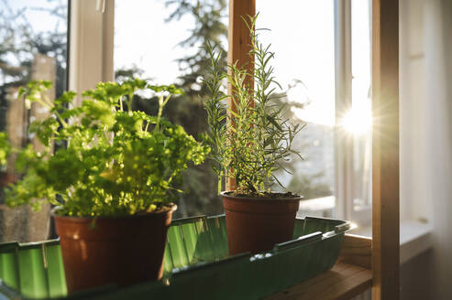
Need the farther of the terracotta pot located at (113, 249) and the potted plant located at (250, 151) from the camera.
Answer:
the potted plant
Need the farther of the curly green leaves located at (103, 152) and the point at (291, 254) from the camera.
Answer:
the point at (291, 254)
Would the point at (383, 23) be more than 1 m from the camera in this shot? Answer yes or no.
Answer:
no
